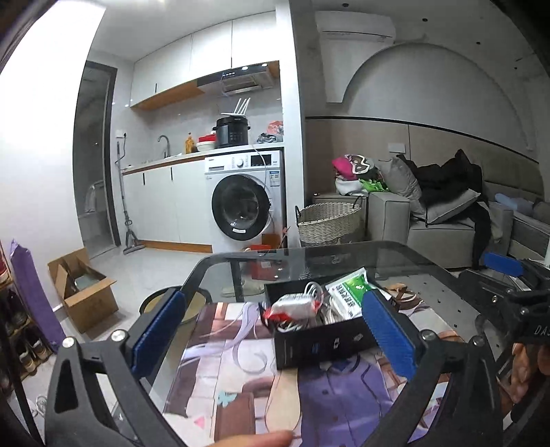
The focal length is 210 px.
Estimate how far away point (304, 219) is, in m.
1.39
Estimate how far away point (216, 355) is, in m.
0.26
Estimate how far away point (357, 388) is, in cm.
18.7
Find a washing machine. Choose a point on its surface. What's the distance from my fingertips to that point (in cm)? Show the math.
Where the fingertips would meet: pixel (273, 284), depth ≈ 13.1 cm
Washing machine: pixel (245, 183), depth ≈ 141.4 cm
Ahead = object depth - fingertip depth = 141.4 - 13.1 = 128.3 cm
Right of the fingertips ≈ -19.4 cm
Down from the fingertips ≈ -34.4 cm
Straight-line distance = √(ahead² + right² + down²) = √(128.3² + (-19.4)² + (-34.4)²) = 134.2 cm
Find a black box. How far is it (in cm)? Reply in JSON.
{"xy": [344, 339], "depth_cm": 23.1}
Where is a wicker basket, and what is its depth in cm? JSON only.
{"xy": [327, 222], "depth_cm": 118.7}
